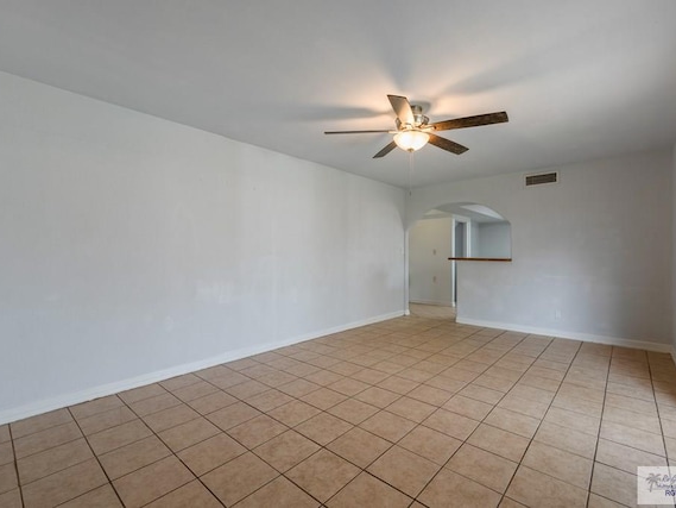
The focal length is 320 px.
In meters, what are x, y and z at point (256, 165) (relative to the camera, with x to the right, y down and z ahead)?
(-1.00, -1.08, 4.00)

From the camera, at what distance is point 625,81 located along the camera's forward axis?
239cm

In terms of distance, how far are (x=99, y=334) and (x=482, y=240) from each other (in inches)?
413

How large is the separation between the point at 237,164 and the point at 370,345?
2825mm

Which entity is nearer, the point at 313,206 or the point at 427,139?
the point at 427,139

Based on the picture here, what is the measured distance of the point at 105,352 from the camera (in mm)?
2878

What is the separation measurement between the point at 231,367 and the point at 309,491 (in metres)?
2.15

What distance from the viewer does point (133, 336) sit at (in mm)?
3046

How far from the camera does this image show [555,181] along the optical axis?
465cm

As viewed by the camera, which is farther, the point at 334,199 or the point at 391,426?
the point at 334,199

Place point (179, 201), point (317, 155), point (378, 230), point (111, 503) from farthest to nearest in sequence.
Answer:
point (378, 230) > point (317, 155) > point (179, 201) > point (111, 503)

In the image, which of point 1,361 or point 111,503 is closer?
point 111,503

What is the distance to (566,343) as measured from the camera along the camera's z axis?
14.3ft

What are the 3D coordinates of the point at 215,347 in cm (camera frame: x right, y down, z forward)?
(-136, 105, 365)

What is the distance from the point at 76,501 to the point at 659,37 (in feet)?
13.5

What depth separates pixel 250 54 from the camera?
7.08 feet

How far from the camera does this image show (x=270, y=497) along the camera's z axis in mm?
1663

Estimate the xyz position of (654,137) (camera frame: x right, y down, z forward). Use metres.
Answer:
(3.50, -1.29, 3.51)

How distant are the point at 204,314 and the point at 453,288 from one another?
582cm

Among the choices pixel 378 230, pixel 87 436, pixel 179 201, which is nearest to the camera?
pixel 87 436

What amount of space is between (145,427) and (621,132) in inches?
204

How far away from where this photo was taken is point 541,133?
342 centimetres

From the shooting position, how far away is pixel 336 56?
2151 millimetres
